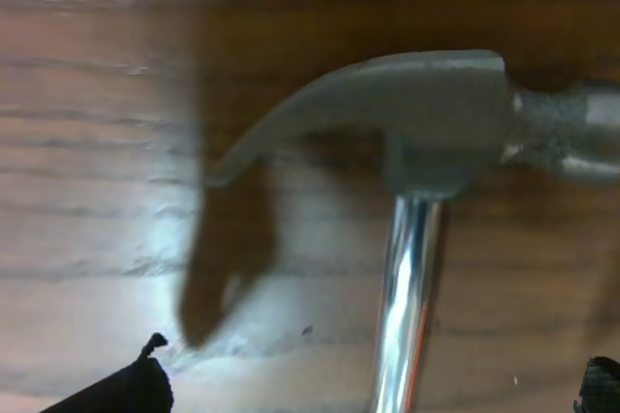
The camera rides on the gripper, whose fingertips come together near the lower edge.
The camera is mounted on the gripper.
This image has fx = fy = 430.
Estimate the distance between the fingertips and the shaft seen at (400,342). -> 1.3 centimetres
